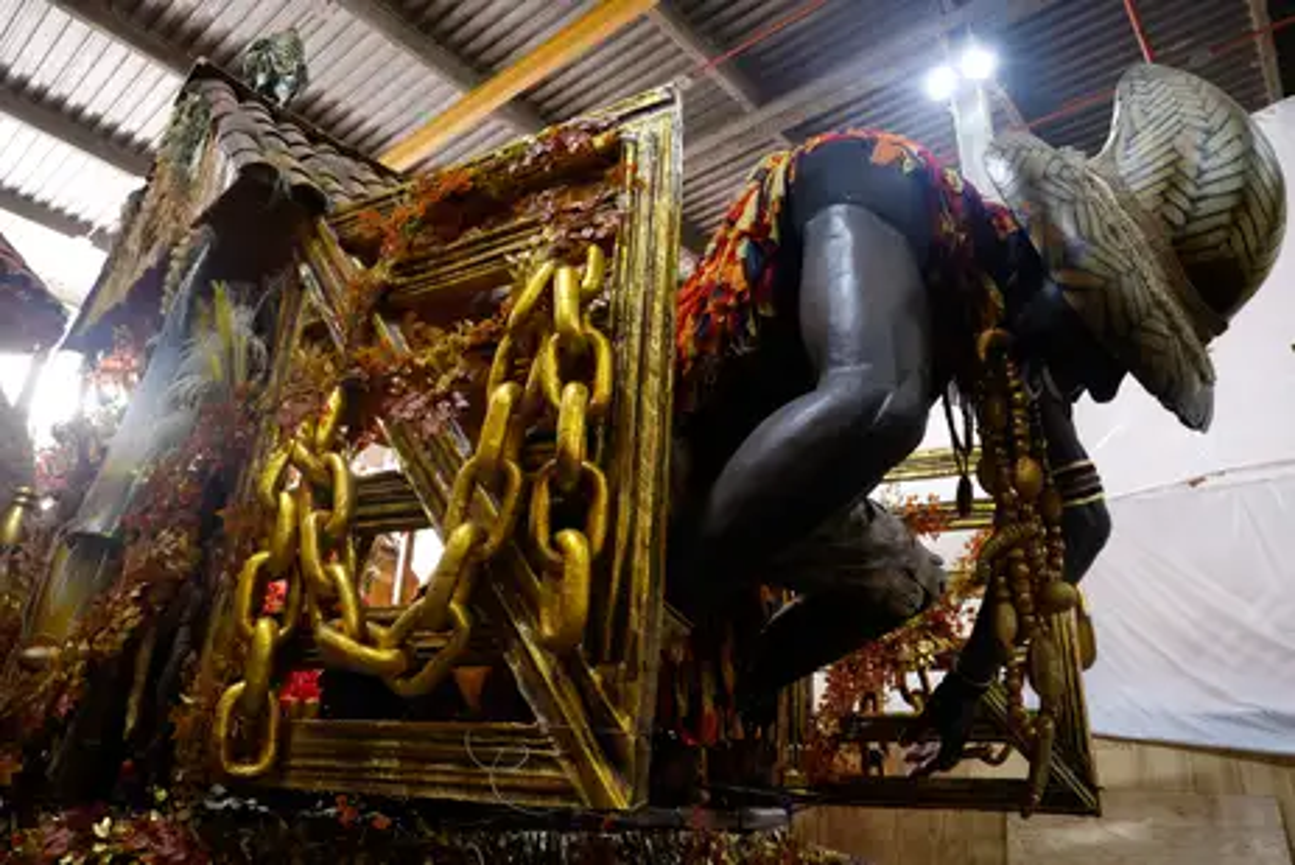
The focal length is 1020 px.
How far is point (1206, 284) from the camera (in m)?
3.992
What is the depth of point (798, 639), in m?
5.113
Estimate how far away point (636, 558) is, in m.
3.179
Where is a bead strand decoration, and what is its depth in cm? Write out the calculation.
Pixel: (1022, 555)
Edges: (999, 331), (1033, 807)
Apparent size = sqrt((1033 - 999)**2 + (807 - 331)**2) = 477 px
Actual size ~ 190.0 cm
Distance = focal length * actual size / apparent size = 1020 * 190.0 / 477 = 406.3 cm
